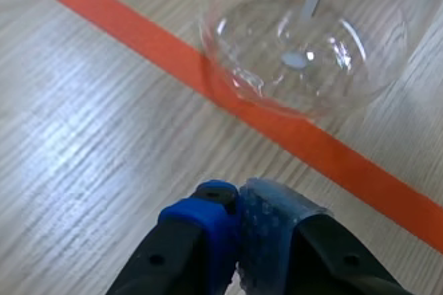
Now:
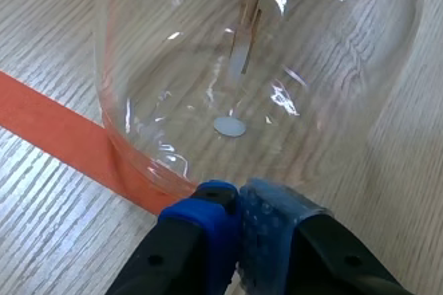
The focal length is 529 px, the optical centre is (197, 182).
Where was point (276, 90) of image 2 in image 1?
[333, 38]
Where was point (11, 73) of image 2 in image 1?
[128, 3]
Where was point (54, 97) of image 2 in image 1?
[160, 24]
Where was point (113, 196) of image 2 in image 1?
[203, 99]
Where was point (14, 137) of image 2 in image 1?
[128, 51]
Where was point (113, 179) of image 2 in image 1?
[203, 88]
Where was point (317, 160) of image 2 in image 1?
[361, 92]
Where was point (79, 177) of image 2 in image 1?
[179, 84]
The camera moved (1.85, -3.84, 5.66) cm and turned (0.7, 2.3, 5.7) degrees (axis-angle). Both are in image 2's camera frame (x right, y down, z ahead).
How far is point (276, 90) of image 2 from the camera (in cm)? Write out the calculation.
Same point in image 1: (333, 38)
Lens distortion: small
Without the rotation = (333, 38) rotated by (-0.7, -2.3, -5.7) degrees = (296, 35)
Parallax in y = 35 − 90 = -55 px
Pixels from centre = 35 − 182 = -147 px
Depth = (focal length × move down − pixels from centre × move ahead) / parallax = (529 × (-3.84) − (-147) × 5.66) / (-55) = (-2031.36 − (-832.02)) / (-55) = -1199.34 / (-55) = 21.8 cm
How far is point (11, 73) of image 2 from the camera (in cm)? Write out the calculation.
Same point in image 1: (128, 3)
Lens distortion: small
Without the rotation = (128, 3) rotated by (-0.7, -2.3, -5.7) degrees = (89, 18)
Parallax in x = 89 − 11 = 78 px
Pixels from centre = 89 − 197 = -108 px
Depth = (focal length × move right − pixels from centre × move ahead) / parallax = (529 × 1.85 − (-108) × 5.66) / 78 = (978.65 − (-611.28)) / 78 = 1589.93 / 78 = 20.4 cm
